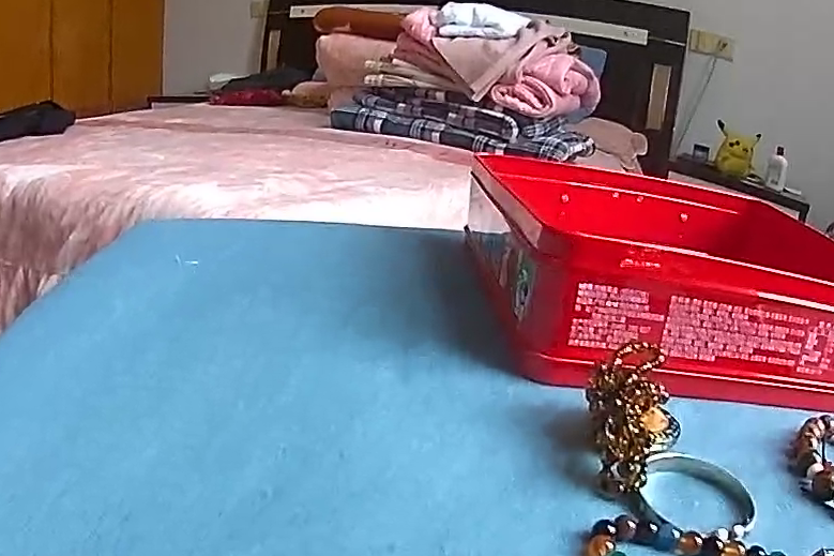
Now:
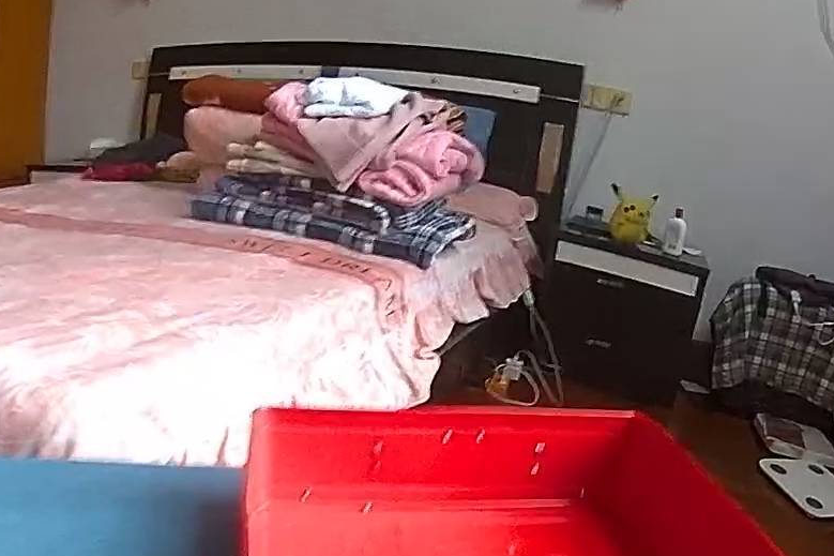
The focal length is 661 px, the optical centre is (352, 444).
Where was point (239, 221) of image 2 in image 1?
[376, 128]
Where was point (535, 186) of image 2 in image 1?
[645, 123]
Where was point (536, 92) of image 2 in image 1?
[645, 35]
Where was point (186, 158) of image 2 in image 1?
[312, 86]
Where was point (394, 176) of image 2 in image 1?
[523, 90]
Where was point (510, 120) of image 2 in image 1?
[620, 61]
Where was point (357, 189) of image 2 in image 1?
[488, 100]
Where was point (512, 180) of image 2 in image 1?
[623, 116]
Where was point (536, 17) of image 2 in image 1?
out of view
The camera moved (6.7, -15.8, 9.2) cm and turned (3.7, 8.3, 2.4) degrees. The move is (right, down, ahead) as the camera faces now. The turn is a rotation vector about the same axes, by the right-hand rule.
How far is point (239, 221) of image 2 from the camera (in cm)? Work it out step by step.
In image 1: (376, 128)
Lens distortion: too large to triangulate
Depth ≈ 140.1 cm
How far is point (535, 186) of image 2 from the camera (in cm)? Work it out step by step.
In image 1: (645, 123)
Lens distortion: too large to triangulate
Depth ≈ 214.6 cm
